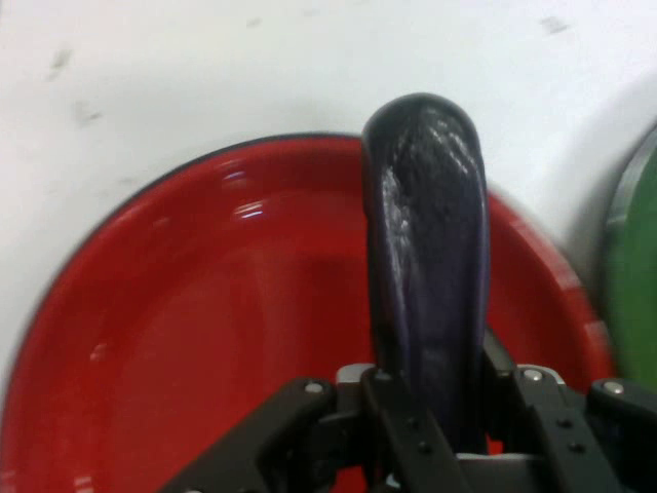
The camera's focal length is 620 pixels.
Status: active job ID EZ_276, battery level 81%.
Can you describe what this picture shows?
A black gripper holds a shiny dark purple object that looks like an eggplant above a red dish on a white surface, with part of a green object at the right edge.
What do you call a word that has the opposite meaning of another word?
An antonym
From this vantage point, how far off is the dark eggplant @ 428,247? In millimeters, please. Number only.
155
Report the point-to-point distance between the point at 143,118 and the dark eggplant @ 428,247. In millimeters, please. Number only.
214
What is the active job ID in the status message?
EZ_276
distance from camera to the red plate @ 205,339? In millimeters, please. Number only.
286
